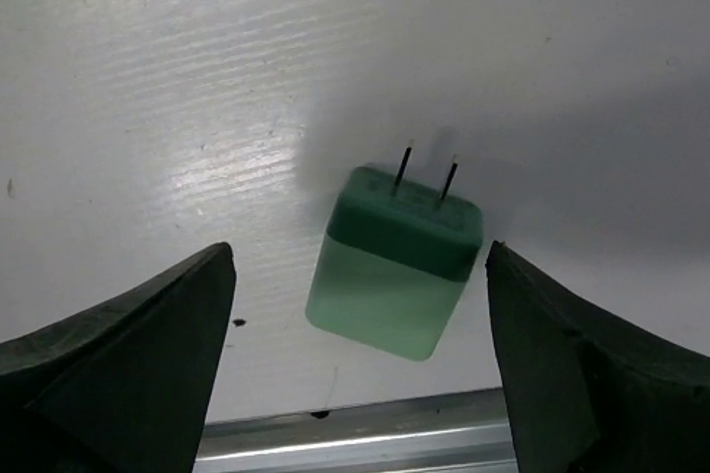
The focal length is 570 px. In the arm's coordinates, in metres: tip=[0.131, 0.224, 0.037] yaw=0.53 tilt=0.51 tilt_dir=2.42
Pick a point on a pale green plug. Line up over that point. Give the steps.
Pale green plug: pixel (392, 274)
Spot straight below the gripper: (358, 262)
Offset right in the picture ≈ 0.010 m
Offset up in the picture ≈ 0.001 m
Picture right, in the arm's axes = (cos(yaw), sin(yaw)) = (cos(0.53), sin(0.53)) = (0.863, 0.506)
Picture up, in the arm's axes = (-sin(yaw), cos(yaw)) = (-0.506, 0.863)
Move = offset right × picture right + offset up × picture up = 0.010 × (0.863, 0.506) + 0.001 × (-0.506, 0.863) = (0.008, 0.006) m
Target = tip + move = (0.131, 0.224) + (0.008, 0.006) = (0.139, 0.230) m
Length of the move = √(0.008² + 0.006²) = 0.010 m
Lined up to begin with (within 0.02 m)? 0.010 < 0.02, so yes
